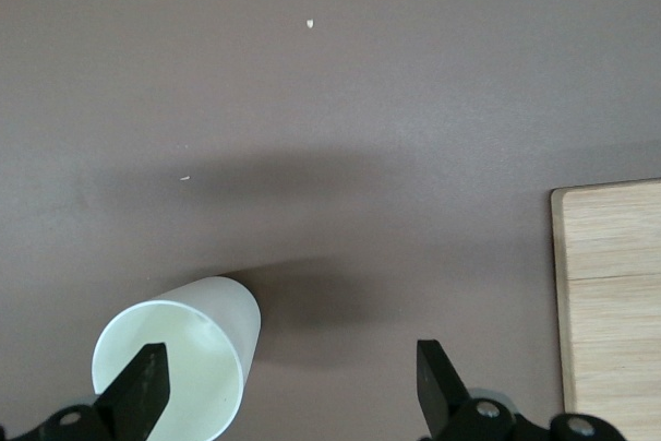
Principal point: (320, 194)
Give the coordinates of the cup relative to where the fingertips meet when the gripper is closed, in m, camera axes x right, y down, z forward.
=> (-0.039, 0.001, 0.044)
